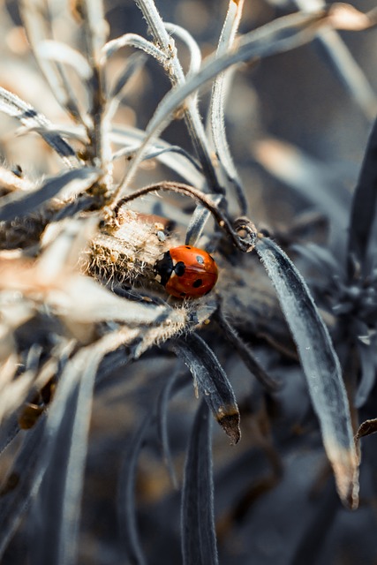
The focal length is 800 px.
The actual length of the narrow pointed leaf at x=317, y=367 is close to 0.027 m.
The real width of the narrow pointed leaf at x=317, y=367 is roughly 0.003 m.
The segment joining the brown stem at x=209, y=206 and the narrow pointed leaf at x=317, y=367 has a length of 0.023 m.
